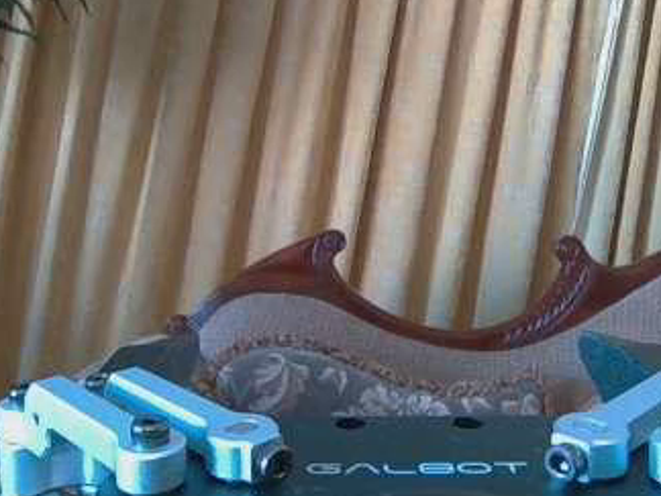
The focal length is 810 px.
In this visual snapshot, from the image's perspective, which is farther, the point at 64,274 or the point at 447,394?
the point at 64,274

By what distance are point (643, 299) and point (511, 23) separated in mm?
955

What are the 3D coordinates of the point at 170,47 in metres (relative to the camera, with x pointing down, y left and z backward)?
(-0.611, 0.488, -2.414)

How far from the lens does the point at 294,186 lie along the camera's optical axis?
243.3cm

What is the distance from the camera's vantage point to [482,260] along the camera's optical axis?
2.452m

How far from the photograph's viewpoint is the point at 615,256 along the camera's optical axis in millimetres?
2408

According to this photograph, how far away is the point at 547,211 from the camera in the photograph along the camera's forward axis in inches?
94.55

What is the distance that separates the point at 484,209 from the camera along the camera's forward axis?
2.437 m

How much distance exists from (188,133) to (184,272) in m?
0.425

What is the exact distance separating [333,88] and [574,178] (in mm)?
777

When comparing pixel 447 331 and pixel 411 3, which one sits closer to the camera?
pixel 447 331

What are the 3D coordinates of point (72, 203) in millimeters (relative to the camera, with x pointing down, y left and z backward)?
(-139, 781, -2452)

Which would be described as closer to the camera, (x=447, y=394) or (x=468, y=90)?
(x=447, y=394)

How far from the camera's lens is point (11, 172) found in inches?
96.28

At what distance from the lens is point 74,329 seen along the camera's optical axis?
2.499 m

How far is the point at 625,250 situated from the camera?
242.4cm

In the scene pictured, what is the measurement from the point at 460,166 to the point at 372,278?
16.88 inches

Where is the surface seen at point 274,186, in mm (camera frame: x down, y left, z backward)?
(-189, 170, -2448)

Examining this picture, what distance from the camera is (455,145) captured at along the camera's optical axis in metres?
2.409

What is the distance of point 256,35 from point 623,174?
1.194 metres

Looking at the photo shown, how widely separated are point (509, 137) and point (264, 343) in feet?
3.647
